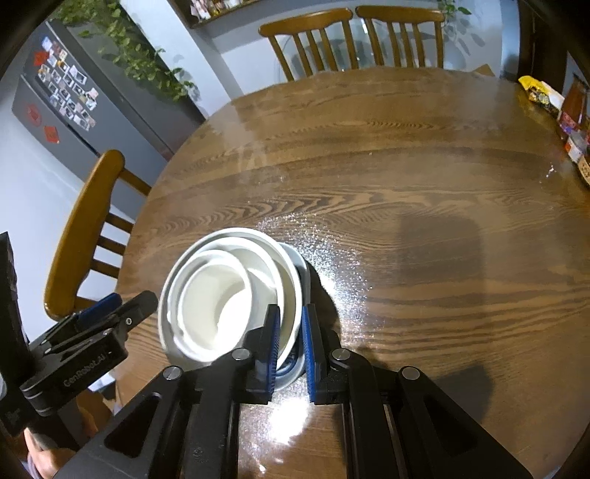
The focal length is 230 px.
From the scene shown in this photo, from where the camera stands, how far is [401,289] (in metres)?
0.194

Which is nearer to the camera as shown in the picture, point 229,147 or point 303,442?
point 303,442

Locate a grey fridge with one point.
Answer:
(66, 92)

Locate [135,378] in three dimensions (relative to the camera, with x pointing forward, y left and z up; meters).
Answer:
(0.241, 0.237, -0.190)

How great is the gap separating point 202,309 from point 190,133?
134.3cm

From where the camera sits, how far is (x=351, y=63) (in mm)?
768

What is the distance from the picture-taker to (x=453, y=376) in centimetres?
14.2

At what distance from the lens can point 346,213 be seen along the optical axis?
0.808ft

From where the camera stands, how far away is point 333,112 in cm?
33.7

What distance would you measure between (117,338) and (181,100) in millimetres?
1405

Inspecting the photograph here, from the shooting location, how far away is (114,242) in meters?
0.430

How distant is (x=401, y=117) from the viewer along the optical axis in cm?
28.8

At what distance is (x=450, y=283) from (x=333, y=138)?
0.255 m

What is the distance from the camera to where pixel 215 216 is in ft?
1.025

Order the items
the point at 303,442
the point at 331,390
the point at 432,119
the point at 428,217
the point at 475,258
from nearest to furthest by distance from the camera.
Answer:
the point at 331,390 < the point at 303,442 < the point at 475,258 < the point at 428,217 < the point at 432,119

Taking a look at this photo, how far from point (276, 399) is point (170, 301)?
5.27 inches

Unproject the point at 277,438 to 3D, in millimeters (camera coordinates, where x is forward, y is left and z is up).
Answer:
(165, 15, -180)

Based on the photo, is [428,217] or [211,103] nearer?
[428,217]
